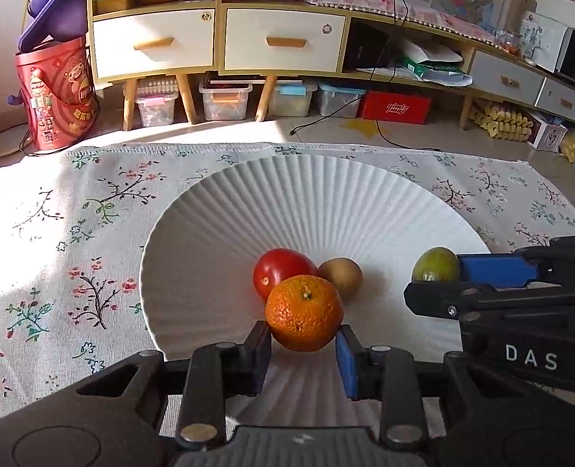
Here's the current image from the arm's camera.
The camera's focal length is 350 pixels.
### What's the range from the camera to point (15, 316), in cm? Tell me briefly.
Relative to the camera, point (15, 316) sits at a depth of 17.1 cm.

### Please report the distance between the lens and point (184, 447). Use cm. Tell me briefly.
The range from the camera to point (184, 447) is 5.5 cm.

### Is point (175, 62) or is point (553, 120) the farther one from the camera? Tell me briefly.
Seen from the camera, of point (175, 62) and point (553, 120) the further one is point (553, 120).

